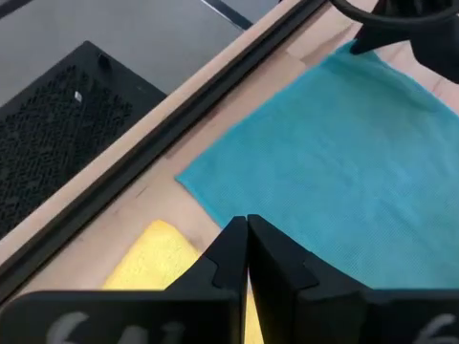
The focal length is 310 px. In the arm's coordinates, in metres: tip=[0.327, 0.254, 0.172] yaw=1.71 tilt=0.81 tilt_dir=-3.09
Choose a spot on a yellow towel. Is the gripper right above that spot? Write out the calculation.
Yellow towel: pixel (163, 254)
Going straight down, the gripper lands at: (211, 286)
Error right in the picture ≈ -0.043 m
Error up in the picture ≈ 0.026 m
Picture right, in the arm's axes = (cos(yaw), sin(yaw)) = (cos(1.71), sin(1.71)) = (-0.139, 0.990)
Picture up, in the arm's axes = (-sin(yaw), cos(yaw)) = (-0.990, -0.139)
Move = error right * picture right + error up * picture up = -0.043 * (-0.139, 0.990) + 0.026 * (-0.990, -0.139) = (-0.020, -0.046) m
Target = tip + move = (0.327, 0.254) + (-0.020, -0.046) = (0.307, 0.208) m
Length of the move = sqrt((-0.020)^2 + (-0.046)^2) = 0.050 m
Lined up (within 0.02 m)? 0.050 >= 0.02, so no
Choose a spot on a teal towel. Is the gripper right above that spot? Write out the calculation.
Teal towel: pixel (354, 161)
Going straight down, the gripper lands at: (211, 286)
Error right in the picture ≈ 0.149 m
Error up in the picture ≈ 0.124 m
Picture right, in the arm's axes = (cos(yaw), sin(yaw)) = (cos(1.71), sin(1.71)) = (-0.139, 0.990)
Picture up, in the arm's axes = (-sin(yaw), cos(yaw)) = (-0.990, -0.139)
Move = error right * picture right + error up * picture up = 0.149 * (-0.139, 0.990) + 0.124 * (-0.990, -0.139) = (-0.143, 0.130) m
Target = tip + move = (0.327, 0.254) + (-0.143, 0.130) = (0.184, 0.384) m
Length of the move = sqrt((-0.143)^2 + 0.130^2) = 0.193 m
Lined up (within 0.02 m)? 0.193 >= 0.02, so no
